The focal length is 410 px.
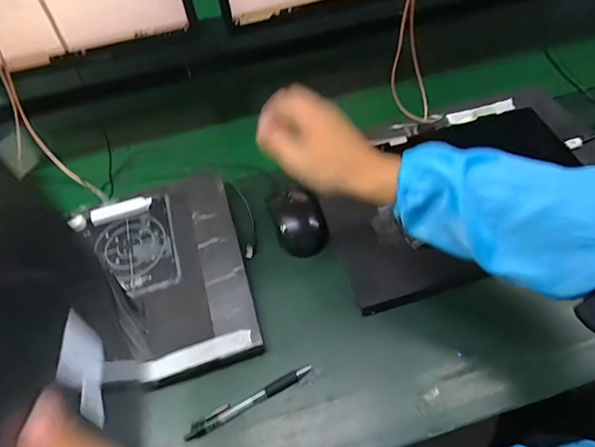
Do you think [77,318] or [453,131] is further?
[453,131]

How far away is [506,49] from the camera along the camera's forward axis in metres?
1.169

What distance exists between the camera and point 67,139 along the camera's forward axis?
0.735 m

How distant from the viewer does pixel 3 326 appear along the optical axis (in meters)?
0.464

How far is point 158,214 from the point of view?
541 millimetres

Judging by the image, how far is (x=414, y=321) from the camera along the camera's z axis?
475 mm

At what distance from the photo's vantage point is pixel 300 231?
20.76 inches

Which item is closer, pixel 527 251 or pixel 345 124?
pixel 527 251

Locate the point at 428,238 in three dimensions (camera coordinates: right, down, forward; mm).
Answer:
(123, 14, 391)

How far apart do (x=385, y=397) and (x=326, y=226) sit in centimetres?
21.2

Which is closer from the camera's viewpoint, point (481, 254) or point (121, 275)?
point (481, 254)

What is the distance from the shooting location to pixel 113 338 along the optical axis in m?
0.441

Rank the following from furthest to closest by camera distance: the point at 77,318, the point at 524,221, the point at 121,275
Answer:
the point at 121,275
the point at 524,221
the point at 77,318

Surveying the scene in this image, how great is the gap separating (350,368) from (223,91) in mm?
614

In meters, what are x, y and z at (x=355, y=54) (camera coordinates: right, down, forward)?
(0.119, -0.346, 0.847)

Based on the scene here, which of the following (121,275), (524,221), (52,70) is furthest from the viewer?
(52,70)

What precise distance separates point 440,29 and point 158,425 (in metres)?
1.387

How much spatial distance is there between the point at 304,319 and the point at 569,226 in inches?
10.88

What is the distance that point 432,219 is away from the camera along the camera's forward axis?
37.9cm

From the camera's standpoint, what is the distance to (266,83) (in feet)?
2.895

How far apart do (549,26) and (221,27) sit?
2.536ft

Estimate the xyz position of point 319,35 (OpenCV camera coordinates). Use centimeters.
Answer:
(4.3, -37.3, 82.1)

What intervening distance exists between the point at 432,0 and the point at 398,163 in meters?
1.137
